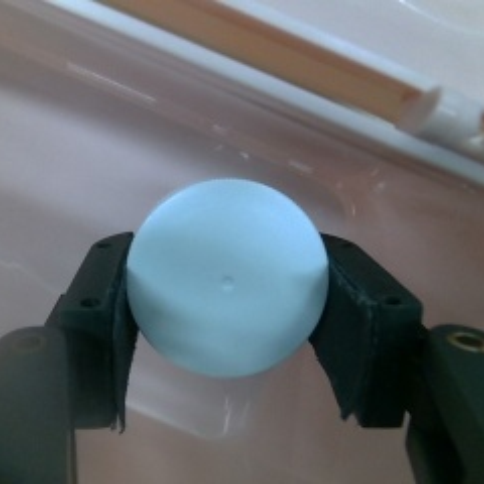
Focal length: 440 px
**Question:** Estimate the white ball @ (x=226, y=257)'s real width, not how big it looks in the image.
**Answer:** 4.0 centimetres

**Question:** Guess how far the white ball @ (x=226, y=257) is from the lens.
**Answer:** 8.7 centimetres

